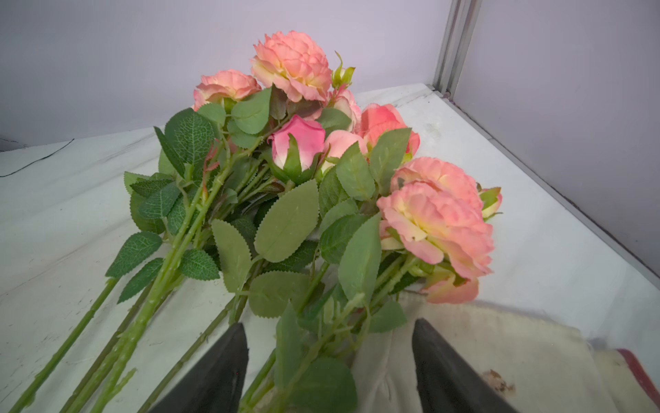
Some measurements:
Quick sanity check: the spot at column 442, row 255 more than 7cm out from the camera? Reply YES or NO.
=> YES
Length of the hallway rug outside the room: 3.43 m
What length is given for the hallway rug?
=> The hallway rug is given as 3.43 m long.
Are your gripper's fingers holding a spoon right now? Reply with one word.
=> No
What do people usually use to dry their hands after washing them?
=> A towel
I want the one farther from the camera, the white cloth located at column 464, row 343 or the spot at column 254, row 30.
=> spot at column 254, row 30
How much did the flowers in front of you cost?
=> I can't tell their price.
Is the spot at column 255, row 150 further away from the camera than the spot at column 165, row 303? Reply YES or NO.
=> YES
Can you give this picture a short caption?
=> Pink flowers lying on a white surface
whether the pink flowers located at column 435, row 222 is farther from the viewer than the spot at column 566, row 109
Reply YES or NO.
=> NO
